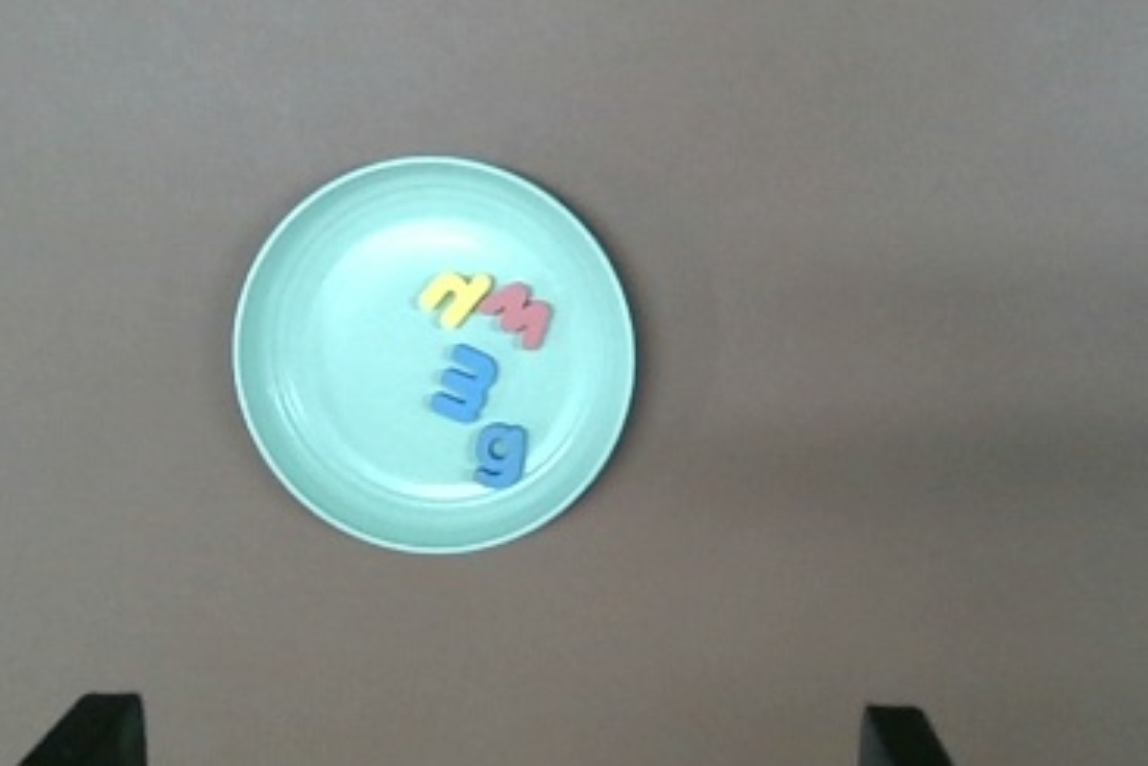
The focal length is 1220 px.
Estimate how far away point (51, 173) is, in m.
0.617
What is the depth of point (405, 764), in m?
0.653
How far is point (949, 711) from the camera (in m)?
0.641
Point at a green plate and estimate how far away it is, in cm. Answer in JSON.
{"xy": [430, 332], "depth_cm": 61.6}
